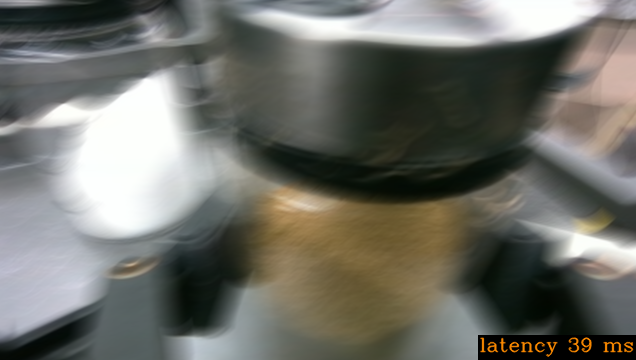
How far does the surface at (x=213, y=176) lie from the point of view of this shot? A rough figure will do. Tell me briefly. Roughly 23 cm from the viewpoint.
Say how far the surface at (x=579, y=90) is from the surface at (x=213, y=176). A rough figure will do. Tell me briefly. About 158 cm, straight-line.
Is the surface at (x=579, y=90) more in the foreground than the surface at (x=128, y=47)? No.
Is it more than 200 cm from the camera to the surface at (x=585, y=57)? No.
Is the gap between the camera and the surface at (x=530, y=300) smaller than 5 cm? No.
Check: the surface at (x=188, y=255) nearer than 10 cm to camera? Yes.
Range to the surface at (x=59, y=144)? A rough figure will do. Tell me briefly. The camera is 14 cm from the surface at (x=59, y=144).
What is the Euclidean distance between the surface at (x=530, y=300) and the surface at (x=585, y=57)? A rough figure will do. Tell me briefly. Somewhere around 157 cm.
